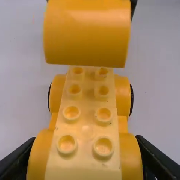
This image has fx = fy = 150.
Query: End effector frame, image vertical: up or down toward the chassis @ x=86, y=128?
Result: up
Query: From the wrist camera view, how far is the block @ x=86, y=33 from the fingertips in cm? Roughly is fine. Don't use digits.
Result: seven centimetres
